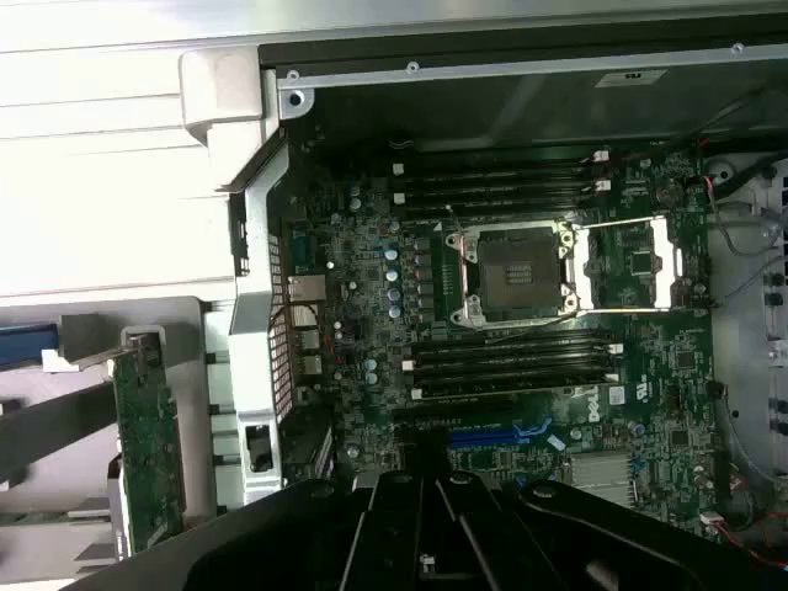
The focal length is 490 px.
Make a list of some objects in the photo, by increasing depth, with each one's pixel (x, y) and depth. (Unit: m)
- green circuit board: [147, 424]; 0.311 m
- blue plastic part: [517, 435]; 0.349 m
- green circuit board: [394, 285]; 0.350 m
- green motherboard: [542, 312]; 0.352 m

